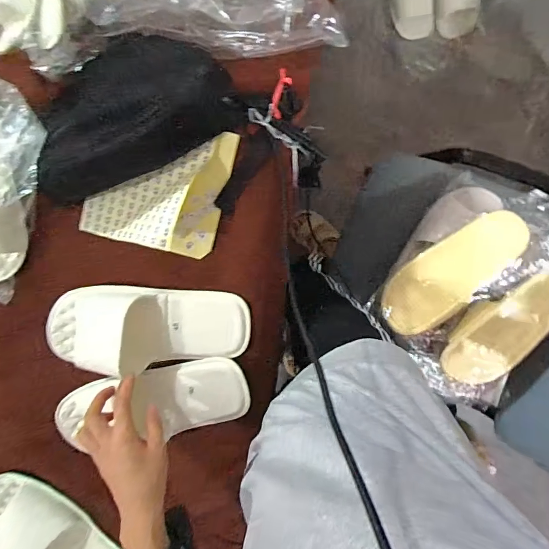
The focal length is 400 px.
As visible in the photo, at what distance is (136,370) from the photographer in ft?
1.691

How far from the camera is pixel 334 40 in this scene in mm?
452

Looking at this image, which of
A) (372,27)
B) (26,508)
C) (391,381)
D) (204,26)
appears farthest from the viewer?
(372,27)

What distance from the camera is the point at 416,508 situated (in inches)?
9.44

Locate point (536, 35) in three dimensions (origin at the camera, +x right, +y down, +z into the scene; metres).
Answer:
(0.780, -0.713, 1.202)

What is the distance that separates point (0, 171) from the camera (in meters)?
0.505

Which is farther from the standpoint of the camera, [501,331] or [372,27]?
[372,27]

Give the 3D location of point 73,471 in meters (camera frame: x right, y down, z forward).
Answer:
(-0.298, 0.292, 0.598)

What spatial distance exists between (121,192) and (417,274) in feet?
1.603

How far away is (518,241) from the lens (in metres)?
0.650

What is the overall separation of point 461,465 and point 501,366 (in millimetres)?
423

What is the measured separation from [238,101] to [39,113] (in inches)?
9.66

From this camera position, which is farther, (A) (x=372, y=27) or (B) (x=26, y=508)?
(A) (x=372, y=27)

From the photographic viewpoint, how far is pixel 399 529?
9.07 inches

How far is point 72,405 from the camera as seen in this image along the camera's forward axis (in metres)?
0.560

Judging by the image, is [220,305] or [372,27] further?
[372,27]

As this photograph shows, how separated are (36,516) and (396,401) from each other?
533mm

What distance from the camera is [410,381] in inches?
17.70

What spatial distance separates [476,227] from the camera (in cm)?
65.0

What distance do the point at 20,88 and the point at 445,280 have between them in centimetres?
66.7

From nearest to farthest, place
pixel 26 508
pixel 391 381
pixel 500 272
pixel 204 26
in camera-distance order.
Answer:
pixel 391 381 < pixel 204 26 < pixel 26 508 < pixel 500 272

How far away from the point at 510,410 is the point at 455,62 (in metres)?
0.958

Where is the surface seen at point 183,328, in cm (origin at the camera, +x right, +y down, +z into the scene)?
(-12.3, 7.2, 54.5)
